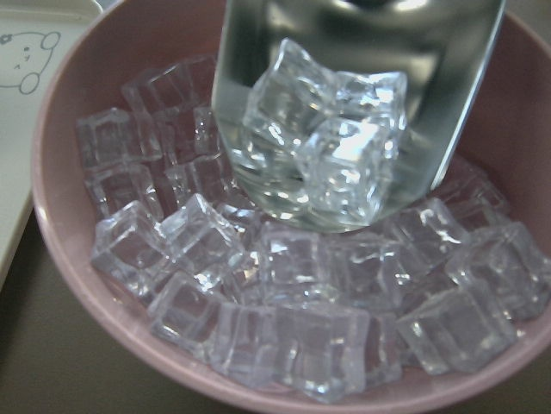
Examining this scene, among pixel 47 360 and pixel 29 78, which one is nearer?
pixel 47 360

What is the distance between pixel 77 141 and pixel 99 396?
0.119m

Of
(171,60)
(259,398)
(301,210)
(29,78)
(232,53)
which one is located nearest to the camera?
(259,398)

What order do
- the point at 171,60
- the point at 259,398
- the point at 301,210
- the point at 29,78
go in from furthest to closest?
the point at 29,78 → the point at 171,60 → the point at 301,210 → the point at 259,398

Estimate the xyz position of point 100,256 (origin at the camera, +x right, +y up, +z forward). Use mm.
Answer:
(-55, -15, 127)

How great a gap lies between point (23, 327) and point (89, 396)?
0.050 meters

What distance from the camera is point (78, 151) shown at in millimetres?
151

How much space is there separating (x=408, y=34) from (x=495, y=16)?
30mm

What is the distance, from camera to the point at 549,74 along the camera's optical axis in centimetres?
16.6

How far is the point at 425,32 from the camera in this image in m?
0.156

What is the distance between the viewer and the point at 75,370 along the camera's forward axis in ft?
0.630

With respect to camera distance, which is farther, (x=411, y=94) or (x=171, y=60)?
(x=171, y=60)

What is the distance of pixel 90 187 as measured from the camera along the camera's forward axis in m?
0.152

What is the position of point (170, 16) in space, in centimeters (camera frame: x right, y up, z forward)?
(-4.8, 8.7, 18.1)

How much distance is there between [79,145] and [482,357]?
154 mm

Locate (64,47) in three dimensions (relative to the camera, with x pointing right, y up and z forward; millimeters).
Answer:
(-152, 116, 286)

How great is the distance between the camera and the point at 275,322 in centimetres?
13.0

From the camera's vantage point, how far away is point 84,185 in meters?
0.150

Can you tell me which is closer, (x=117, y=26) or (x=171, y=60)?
(x=117, y=26)

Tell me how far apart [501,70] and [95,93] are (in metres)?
0.179

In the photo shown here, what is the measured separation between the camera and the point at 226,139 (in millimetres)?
155

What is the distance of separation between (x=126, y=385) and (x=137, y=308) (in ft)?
0.366

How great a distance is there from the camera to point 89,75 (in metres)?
0.158
